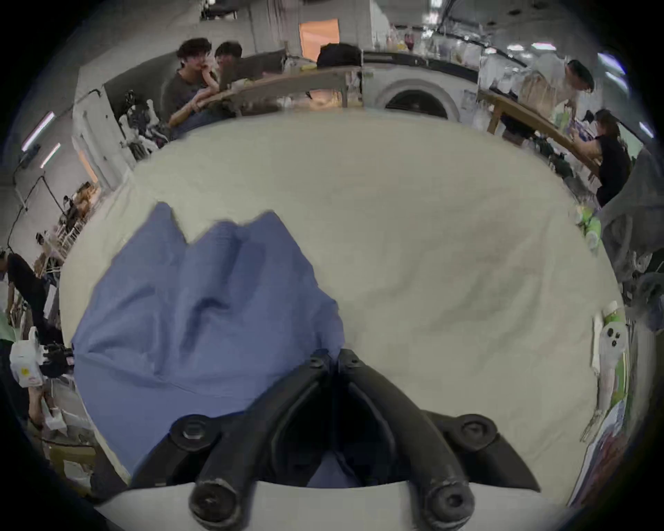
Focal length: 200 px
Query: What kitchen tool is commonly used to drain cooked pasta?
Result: A colander
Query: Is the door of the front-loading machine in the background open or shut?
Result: Shut
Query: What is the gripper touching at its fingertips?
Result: The edge of a blue cloth
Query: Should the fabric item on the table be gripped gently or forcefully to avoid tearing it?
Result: Gently
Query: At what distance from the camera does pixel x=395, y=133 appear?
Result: Close to 0.389 meters.
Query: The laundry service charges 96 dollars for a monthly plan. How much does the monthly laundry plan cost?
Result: The monthly laundry plan costs 96 dollars.
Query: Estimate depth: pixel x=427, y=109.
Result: Its depth is about 0.725 meters.
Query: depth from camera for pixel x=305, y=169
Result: Somewhere near 0.293 meters.
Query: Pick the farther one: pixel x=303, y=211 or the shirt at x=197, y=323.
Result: Farther: pixel x=303, y=211
